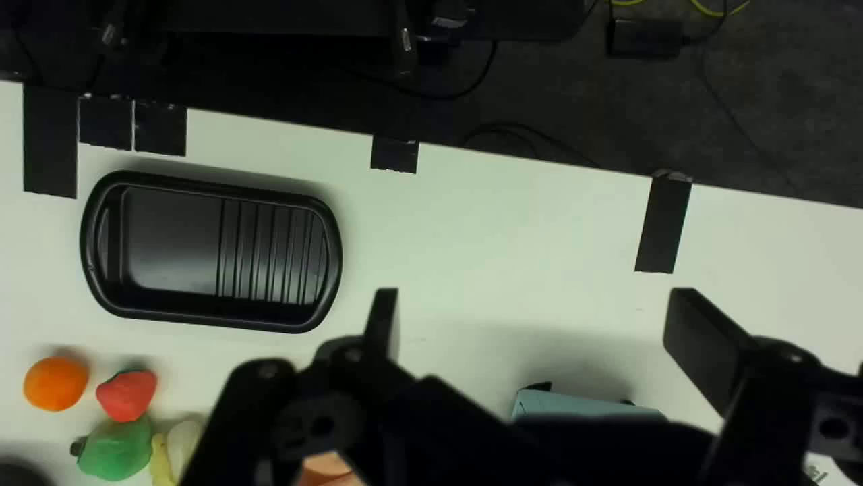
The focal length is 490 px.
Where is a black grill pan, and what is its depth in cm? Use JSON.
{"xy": [209, 252], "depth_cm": 53.5}
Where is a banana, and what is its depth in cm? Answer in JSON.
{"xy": [160, 461], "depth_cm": 54.4}
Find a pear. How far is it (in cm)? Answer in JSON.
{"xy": [117, 451], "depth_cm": 52.5}
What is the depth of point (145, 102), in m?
0.502
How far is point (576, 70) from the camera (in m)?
1.352
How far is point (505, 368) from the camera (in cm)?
61.2
